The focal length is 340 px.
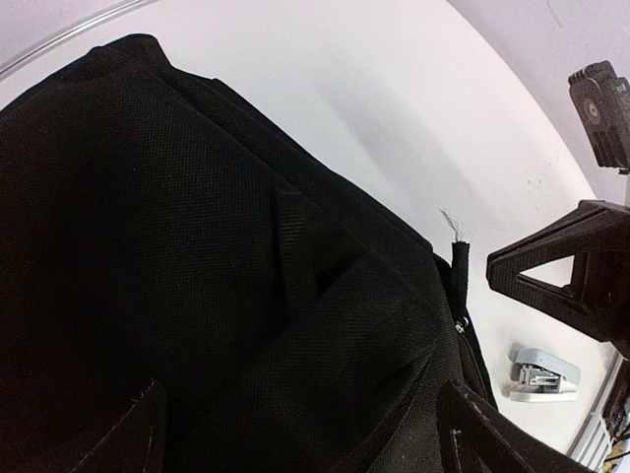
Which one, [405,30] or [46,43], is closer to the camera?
[46,43]

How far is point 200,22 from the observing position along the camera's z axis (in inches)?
11.27

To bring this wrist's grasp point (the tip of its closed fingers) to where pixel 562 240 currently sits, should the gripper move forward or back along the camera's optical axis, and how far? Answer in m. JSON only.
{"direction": "forward", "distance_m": 0.040}

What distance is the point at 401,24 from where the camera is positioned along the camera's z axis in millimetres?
362

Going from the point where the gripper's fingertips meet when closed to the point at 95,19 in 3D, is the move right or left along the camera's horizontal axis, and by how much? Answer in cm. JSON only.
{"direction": "left", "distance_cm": 23.1}

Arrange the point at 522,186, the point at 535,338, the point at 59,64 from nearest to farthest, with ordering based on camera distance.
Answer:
the point at 59,64, the point at 535,338, the point at 522,186

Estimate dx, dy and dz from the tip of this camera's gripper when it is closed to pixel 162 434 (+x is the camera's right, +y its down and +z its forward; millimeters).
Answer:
(-45, 12, -9)

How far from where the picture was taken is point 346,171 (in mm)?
277

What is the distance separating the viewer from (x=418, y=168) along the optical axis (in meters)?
0.298

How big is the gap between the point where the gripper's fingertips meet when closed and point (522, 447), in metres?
0.063

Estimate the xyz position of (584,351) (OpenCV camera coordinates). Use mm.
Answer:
(350, 152, 302)

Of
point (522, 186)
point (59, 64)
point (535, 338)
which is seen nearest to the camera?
point (59, 64)

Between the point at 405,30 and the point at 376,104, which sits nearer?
the point at 376,104

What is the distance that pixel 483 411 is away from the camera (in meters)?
0.070

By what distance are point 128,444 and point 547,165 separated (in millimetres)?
497

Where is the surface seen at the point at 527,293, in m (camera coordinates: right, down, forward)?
(0.116, 0.033, 0.149)

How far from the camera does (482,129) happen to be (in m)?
0.342

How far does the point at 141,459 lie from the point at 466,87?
0.447 meters

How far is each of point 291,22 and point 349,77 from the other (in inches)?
3.68

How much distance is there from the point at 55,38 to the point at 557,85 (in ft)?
2.177

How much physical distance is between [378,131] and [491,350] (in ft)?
0.761

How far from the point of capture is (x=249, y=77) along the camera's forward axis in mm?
280

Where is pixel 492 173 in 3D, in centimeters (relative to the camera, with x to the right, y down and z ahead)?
(20.3, -6.2, 32.5)

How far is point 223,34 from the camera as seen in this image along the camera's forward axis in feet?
0.944

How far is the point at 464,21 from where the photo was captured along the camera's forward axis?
41.4cm

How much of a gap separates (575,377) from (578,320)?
21.7cm

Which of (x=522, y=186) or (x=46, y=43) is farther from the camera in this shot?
(x=522, y=186)
